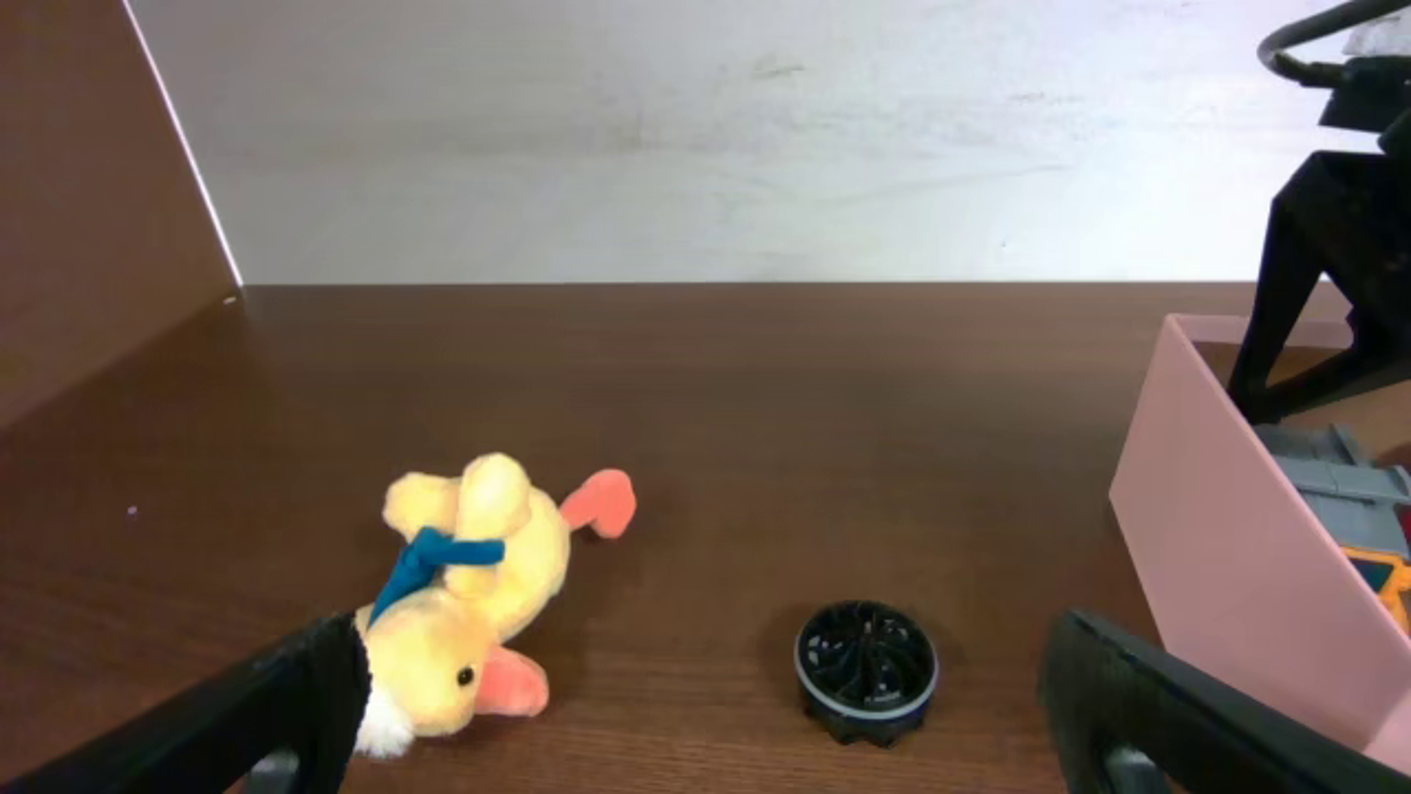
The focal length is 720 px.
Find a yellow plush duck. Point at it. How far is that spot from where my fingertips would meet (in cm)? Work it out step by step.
Where the fingertips would meet: pixel (702, 652), depth ≈ 9.5 cm
Yellow plush duck: pixel (481, 526), depth ≈ 27.6 cm
Forward = object depth - fingertip depth = 27.6 - 9.5 = 18.1 cm
Right of the fingertips ≈ -8.7 cm
Down from the fingertips ≈ 1.5 cm
Total distance = √(forward² + right² + down²) = √(18.1² + (-8.7)² + 1.5²) = 20.1 cm
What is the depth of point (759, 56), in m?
0.534
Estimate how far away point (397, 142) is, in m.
0.602
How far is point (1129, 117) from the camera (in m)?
0.523
